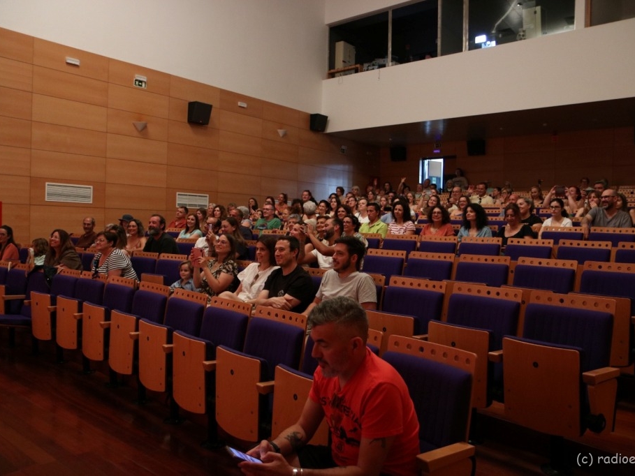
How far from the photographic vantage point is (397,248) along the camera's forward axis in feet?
14.0

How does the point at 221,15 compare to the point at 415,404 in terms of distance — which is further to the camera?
the point at 221,15

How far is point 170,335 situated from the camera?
7.83 ft

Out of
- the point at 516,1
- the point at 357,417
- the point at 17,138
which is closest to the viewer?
the point at 357,417

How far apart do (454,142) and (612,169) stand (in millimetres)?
3009

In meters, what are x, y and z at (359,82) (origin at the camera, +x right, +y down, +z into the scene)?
(0.79, -2.95, 9.23)

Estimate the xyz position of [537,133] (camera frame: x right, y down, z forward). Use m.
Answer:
(4.19, -1.99, 9.32)

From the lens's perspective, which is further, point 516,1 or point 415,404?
point 516,1

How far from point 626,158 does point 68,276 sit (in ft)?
29.2

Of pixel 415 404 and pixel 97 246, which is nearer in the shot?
pixel 415 404

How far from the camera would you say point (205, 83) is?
788 cm

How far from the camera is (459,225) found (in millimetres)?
5410

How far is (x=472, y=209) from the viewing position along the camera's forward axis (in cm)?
420

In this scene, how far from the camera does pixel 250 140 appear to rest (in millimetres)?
8643

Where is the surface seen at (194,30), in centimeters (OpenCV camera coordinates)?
(-192, -325, 764)

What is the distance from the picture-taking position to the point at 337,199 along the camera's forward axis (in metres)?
7.58

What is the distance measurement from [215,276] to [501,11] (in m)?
7.01

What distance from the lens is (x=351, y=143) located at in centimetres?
1070

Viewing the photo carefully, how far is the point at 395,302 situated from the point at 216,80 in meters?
6.54

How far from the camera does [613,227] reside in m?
4.19

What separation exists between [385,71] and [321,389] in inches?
327

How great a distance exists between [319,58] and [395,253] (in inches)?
280

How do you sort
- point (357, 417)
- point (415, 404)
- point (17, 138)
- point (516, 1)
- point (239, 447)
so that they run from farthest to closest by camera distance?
point (516, 1) → point (17, 138) → point (239, 447) → point (415, 404) → point (357, 417)
